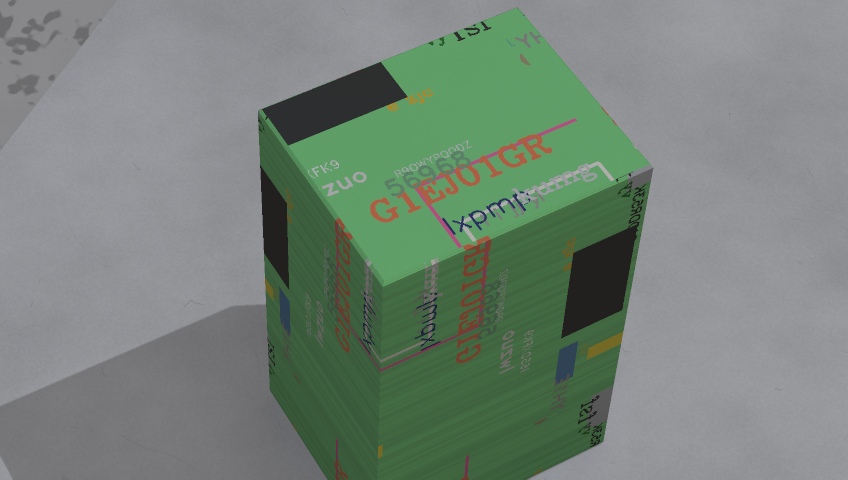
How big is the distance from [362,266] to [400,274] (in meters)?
0.011

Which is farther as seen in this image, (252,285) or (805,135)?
(805,135)

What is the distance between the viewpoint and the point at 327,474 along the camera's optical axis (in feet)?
1.883

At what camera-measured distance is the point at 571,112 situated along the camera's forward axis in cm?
50.4

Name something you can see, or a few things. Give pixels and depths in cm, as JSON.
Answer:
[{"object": "box", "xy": [449, 259], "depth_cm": 47.6}]

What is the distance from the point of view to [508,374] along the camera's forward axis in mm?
530

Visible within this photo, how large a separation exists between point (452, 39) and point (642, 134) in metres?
0.158

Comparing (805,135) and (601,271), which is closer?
(601,271)

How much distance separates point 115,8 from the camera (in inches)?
27.12

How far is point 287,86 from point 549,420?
0.546 feet

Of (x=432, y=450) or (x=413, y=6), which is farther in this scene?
(x=413, y=6)

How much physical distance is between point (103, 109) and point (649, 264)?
0.180 m

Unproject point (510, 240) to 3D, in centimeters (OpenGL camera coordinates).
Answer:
(2.0, 0.0, -48.4)

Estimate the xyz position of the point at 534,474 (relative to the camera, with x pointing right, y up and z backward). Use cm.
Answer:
(3.1, -6.5, -57.9)

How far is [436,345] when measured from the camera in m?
0.500

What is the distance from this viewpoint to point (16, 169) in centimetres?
64.4

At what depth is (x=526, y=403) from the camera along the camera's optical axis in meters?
0.546

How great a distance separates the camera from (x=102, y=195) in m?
0.638
